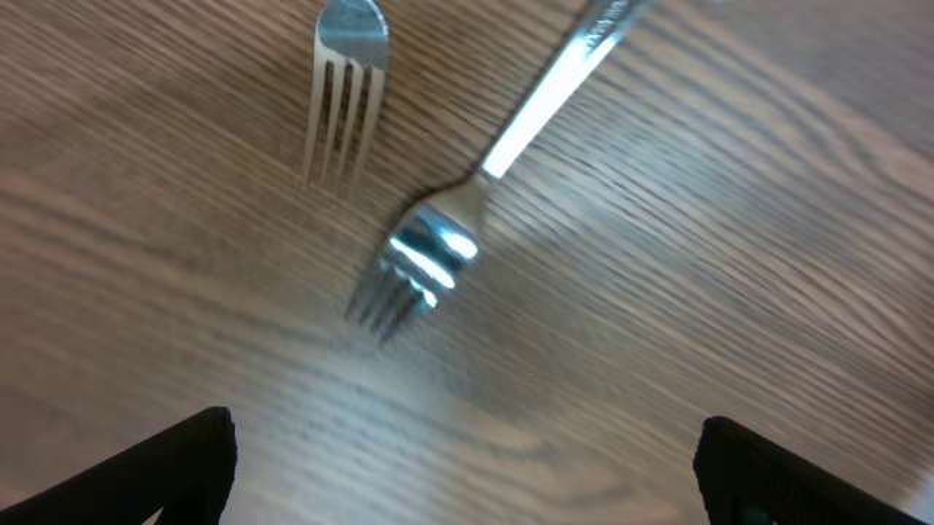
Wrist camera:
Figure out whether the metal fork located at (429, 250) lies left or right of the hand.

left

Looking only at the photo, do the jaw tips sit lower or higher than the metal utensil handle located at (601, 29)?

lower

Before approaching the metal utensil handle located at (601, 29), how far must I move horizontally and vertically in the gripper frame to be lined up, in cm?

4.5 centimetres right, 7.3 centimetres up

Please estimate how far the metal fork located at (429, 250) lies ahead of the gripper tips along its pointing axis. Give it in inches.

3.4 inches

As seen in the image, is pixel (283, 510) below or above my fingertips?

below

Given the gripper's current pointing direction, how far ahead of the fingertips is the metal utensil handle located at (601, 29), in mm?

105 millimetres

